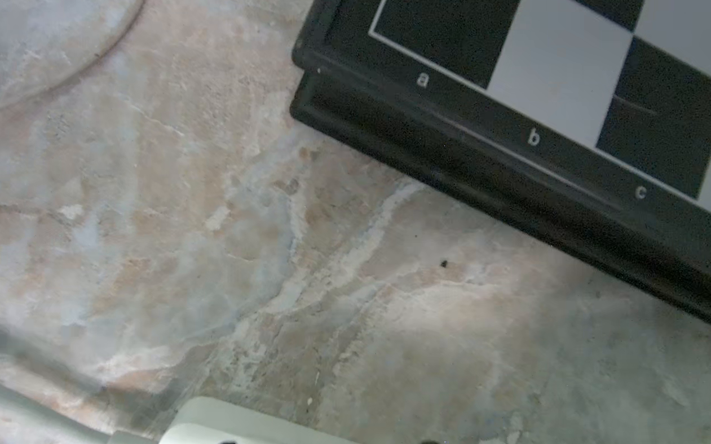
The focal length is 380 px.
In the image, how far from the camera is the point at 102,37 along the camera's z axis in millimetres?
139

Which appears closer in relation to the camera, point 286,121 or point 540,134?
point 540,134

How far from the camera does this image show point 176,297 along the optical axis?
0.13 metres

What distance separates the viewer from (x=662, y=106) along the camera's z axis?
131 mm

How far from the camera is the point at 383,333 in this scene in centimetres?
14.7

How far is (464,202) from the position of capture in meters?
0.16

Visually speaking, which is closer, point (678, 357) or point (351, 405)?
point (351, 405)

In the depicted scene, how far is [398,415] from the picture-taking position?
14.5cm

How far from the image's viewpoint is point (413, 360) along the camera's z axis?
0.15 metres

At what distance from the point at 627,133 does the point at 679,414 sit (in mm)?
120

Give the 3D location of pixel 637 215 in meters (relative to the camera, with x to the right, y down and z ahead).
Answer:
(0.087, -0.001, 0.126)

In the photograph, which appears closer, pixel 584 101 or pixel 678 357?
pixel 584 101

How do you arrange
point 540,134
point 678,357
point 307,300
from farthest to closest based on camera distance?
point 678,357 → point 307,300 → point 540,134

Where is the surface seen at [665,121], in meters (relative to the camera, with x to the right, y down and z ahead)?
(0.097, -0.029, 0.131)

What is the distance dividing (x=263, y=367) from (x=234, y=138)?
8.2 centimetres

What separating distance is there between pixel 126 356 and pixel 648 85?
0.640 feet

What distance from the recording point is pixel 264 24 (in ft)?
0.49

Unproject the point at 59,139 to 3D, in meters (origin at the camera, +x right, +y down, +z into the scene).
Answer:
(-0.109, -0.028, 0.133)

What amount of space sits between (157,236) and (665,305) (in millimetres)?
209

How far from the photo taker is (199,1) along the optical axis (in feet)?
0.48

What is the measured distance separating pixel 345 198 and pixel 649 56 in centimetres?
10.6

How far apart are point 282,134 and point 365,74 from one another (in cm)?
4.7

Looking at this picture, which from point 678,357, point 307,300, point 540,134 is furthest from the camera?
point 678,357
